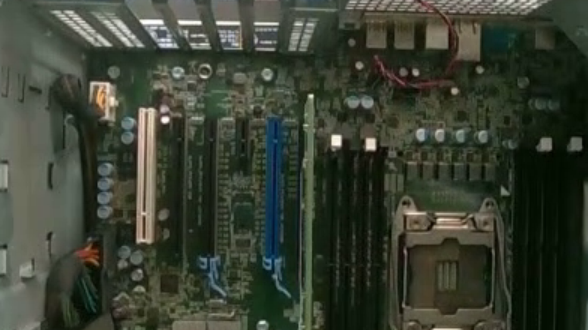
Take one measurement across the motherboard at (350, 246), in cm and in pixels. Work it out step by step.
Actual span ≈ 30.6 cm
Endpoints: (102, 242), (572, 250)
Span in the image = √((572 − 102)² + (250 − 242)²) = 470 px
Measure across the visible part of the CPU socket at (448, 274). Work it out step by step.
Actual span ≈ 7.3 cm
Endpoints: (390, 274), (500, 274)
Span in the image = 500 − 390 = 110 px
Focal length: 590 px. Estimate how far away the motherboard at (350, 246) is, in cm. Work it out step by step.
Depth = focal length × actual span / span in the image = 590 × 30.6 / 470 = 38.4 cm
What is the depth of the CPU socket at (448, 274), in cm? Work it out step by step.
Depth = focal length × actual span / span in the image = 590 × 7.3 / 110 = 39.2 cm
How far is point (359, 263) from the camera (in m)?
0.39
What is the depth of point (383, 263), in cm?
38.7
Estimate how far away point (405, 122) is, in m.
0.39
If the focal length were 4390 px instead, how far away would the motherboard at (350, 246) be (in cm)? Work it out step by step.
Depth = focal length × actual span / span in the image = 4390 × 30.6 / 470 = 285.8 cm
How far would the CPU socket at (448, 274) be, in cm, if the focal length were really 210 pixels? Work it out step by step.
Depth = focal length × actual span / span in the image = 210 × 7.3 / 110 = 13.9 cm
